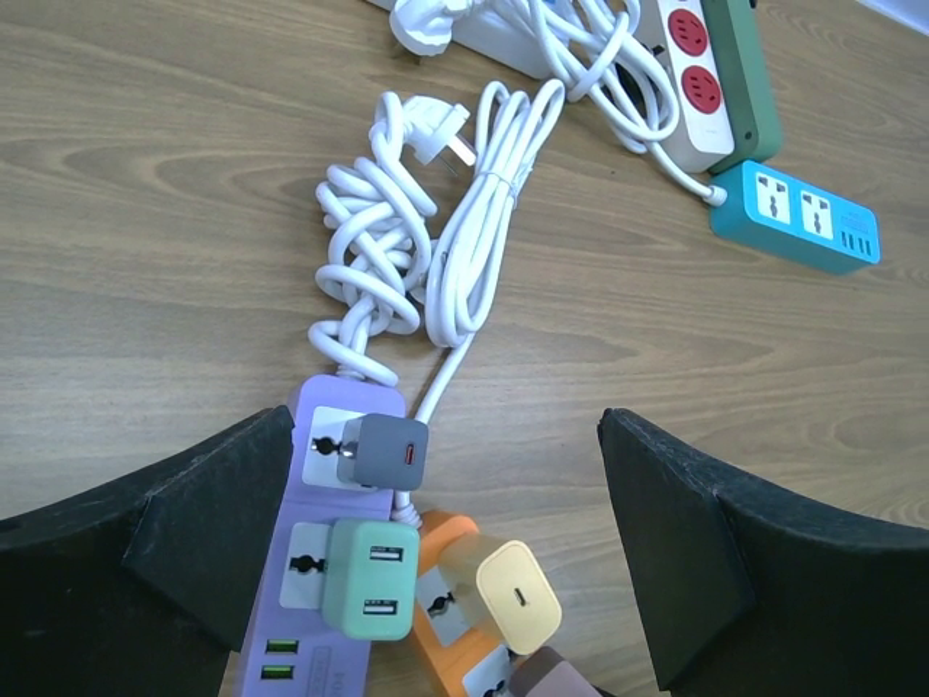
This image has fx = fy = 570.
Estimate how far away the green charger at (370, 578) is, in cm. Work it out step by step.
Real size ≈ 4.1 cm
Opposite edges: (364, 640), (376, 520)
Apparent size = sqrt((376 - 364)^2 + (640 - 520)^2) = 121 px
Depth = focal length * real size / apparent size = 570 * 4.1 / 121 = 19.3 cm
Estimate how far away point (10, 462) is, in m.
0.224
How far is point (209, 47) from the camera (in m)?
0.288
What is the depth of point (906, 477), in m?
0.474
